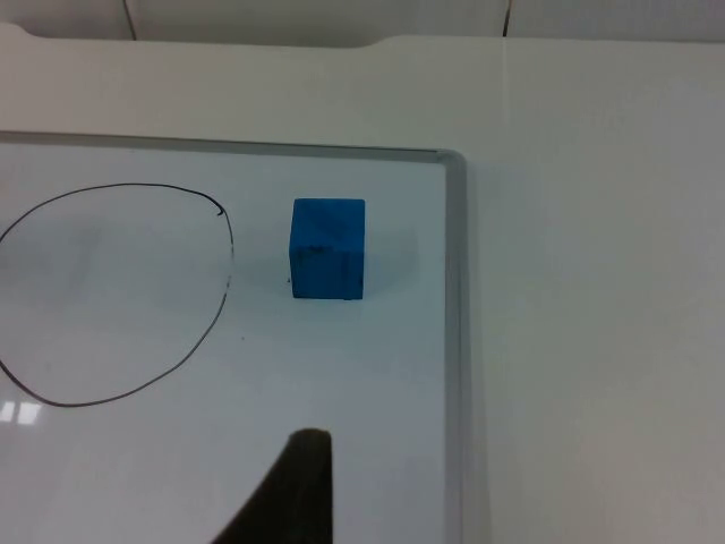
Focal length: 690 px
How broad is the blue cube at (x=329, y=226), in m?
About 0.048 m
